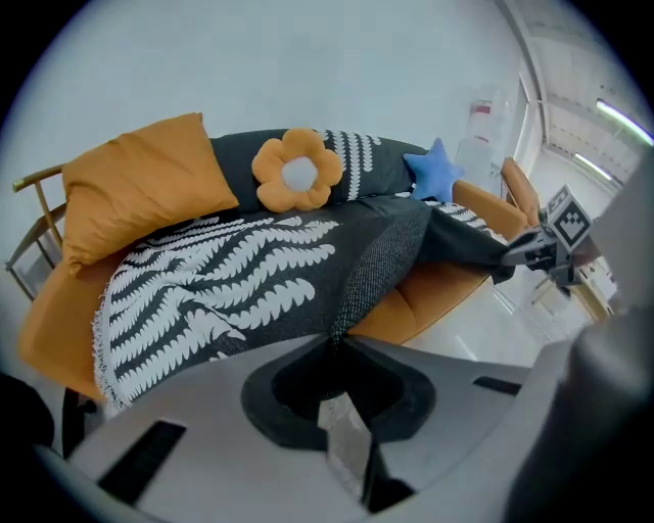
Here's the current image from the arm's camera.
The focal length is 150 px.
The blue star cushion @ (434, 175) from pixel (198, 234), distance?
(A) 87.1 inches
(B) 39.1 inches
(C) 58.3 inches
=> B
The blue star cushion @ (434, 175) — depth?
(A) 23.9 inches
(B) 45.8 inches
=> A
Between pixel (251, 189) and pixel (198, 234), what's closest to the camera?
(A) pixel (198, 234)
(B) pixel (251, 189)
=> A
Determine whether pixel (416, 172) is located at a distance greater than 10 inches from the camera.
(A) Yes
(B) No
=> A
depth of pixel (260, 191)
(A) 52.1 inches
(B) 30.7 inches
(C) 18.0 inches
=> C
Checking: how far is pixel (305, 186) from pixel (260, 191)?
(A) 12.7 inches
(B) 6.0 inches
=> B
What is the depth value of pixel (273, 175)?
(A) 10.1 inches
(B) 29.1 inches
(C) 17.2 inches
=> C
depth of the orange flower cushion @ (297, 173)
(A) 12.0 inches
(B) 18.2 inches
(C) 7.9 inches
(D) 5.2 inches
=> B
